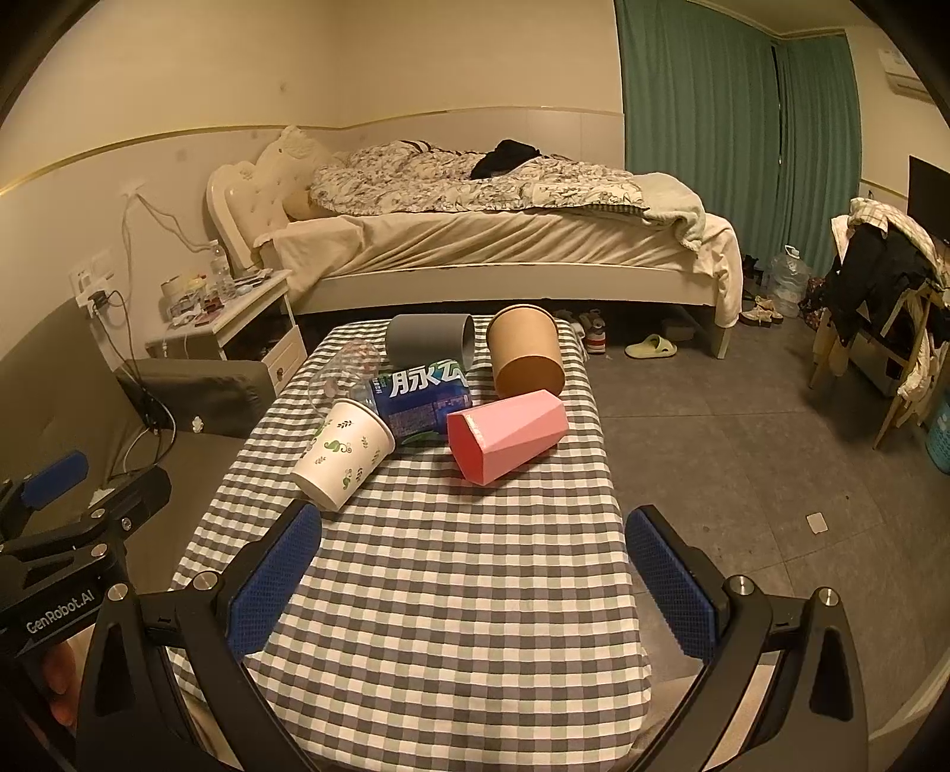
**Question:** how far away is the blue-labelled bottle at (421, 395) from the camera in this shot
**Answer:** 13.0 inches

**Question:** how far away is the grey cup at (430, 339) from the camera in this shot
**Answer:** 16.8 inches

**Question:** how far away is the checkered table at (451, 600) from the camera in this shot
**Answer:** 9.2 inches

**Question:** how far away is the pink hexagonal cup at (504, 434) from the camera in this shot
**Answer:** 11.4 inches

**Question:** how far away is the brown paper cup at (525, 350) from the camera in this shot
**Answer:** 14.2 inches

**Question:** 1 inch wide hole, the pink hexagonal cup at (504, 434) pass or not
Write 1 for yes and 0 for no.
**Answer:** 0

